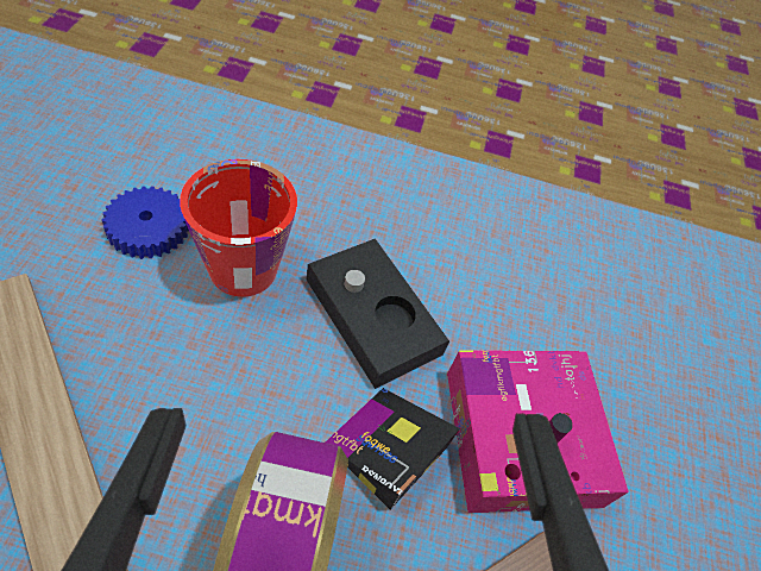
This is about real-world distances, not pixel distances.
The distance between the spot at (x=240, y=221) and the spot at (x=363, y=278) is 3.1 in.
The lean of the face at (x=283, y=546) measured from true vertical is 81°.
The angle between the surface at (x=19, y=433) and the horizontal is 0°.
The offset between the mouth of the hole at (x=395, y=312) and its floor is 0.3 in.
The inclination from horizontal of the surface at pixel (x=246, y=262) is 81°.
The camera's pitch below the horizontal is 54°.
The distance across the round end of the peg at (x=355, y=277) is 0.4 in.
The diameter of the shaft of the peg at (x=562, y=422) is 0.4 in.
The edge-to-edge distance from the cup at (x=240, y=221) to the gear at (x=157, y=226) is 0.7 in.
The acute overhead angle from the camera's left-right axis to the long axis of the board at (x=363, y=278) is 58°.
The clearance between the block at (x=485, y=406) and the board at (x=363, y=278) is 0.4 in.
